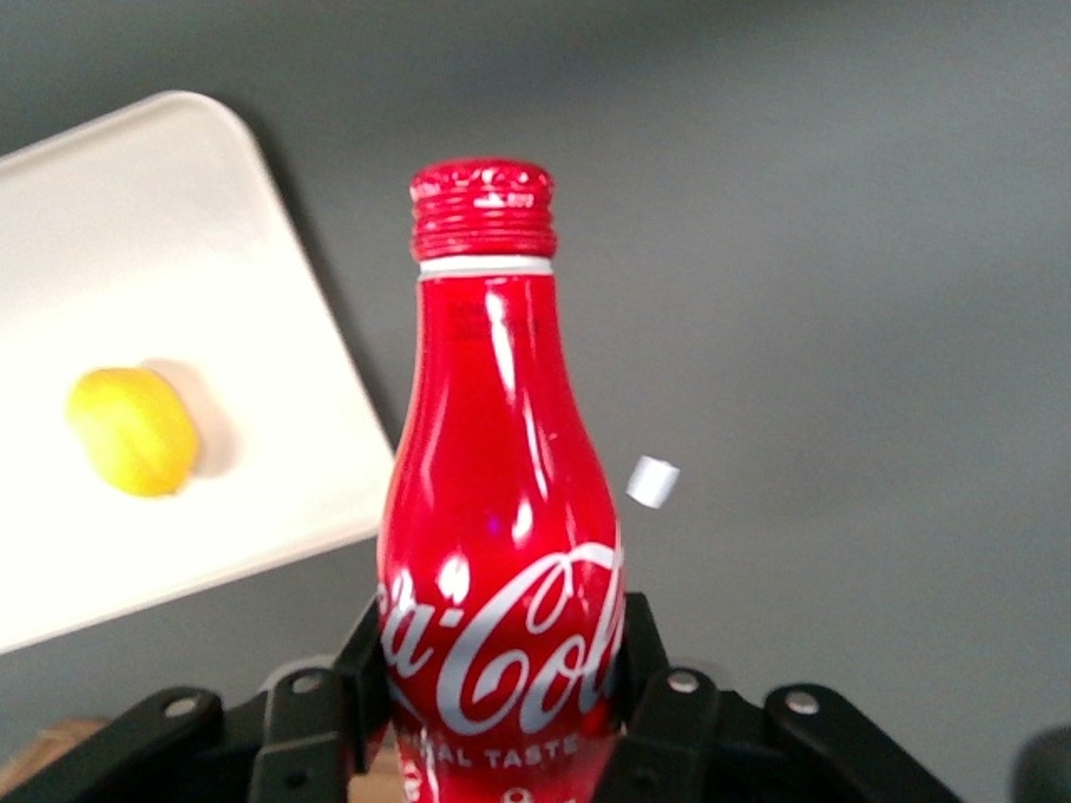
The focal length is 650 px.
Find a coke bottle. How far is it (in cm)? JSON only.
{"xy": [499, 593], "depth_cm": 10.7}
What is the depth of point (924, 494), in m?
0.408
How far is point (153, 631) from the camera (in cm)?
43.6
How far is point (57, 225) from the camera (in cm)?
35.9
